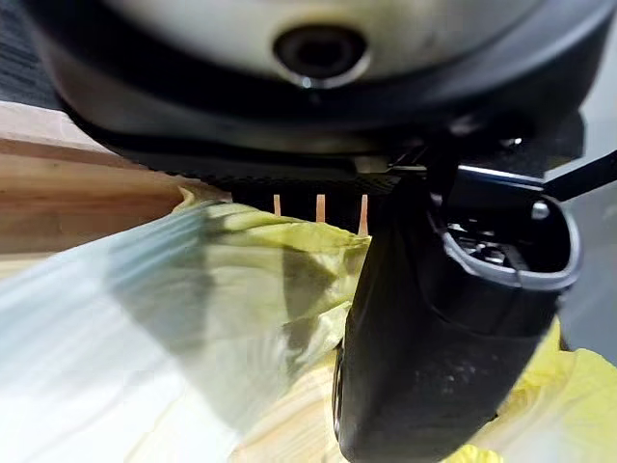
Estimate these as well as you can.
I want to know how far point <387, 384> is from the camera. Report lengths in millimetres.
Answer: 56
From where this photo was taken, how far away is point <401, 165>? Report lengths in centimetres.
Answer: 5.9
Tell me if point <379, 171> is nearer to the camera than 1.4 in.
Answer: No
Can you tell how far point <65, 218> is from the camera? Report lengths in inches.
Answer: 5.1
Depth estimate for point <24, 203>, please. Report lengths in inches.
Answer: 4.6
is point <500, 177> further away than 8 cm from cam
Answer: No
